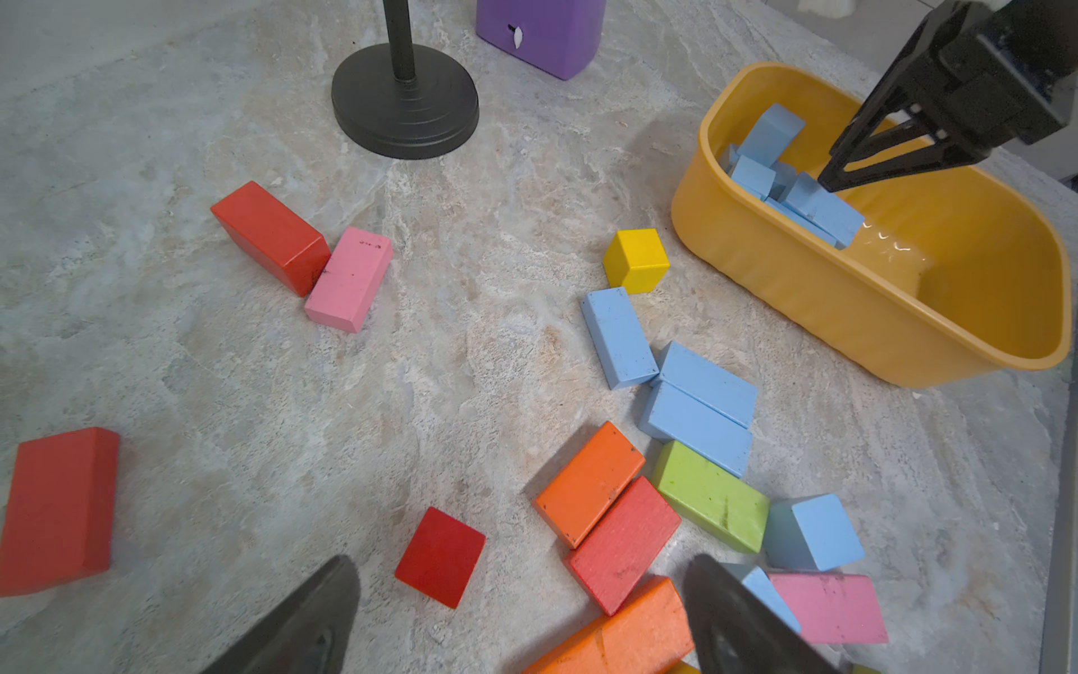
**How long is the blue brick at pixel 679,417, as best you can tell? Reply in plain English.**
About 6.2 centimetres.

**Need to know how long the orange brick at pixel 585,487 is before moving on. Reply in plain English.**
It measures roughly 5.7 centimetres.

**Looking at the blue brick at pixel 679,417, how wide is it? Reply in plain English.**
Around 2.5 centimetres, I'd say.

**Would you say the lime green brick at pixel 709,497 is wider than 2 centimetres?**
Yes

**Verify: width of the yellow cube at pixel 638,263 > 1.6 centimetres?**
Yes

